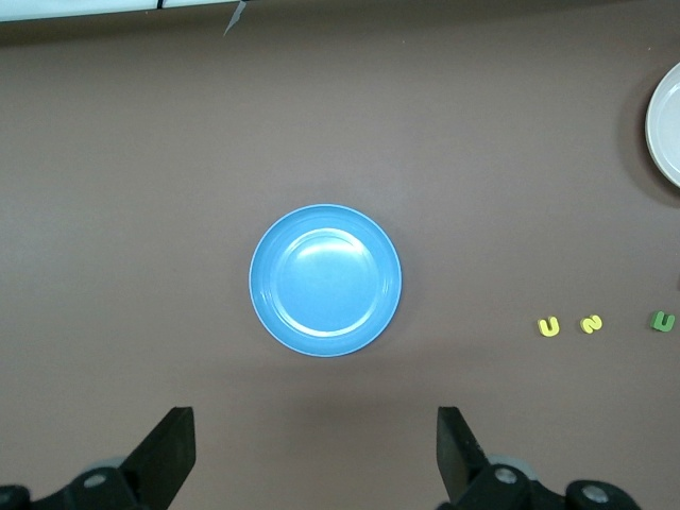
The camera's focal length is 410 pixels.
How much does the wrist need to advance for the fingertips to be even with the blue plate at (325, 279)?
38.7 centimetres.
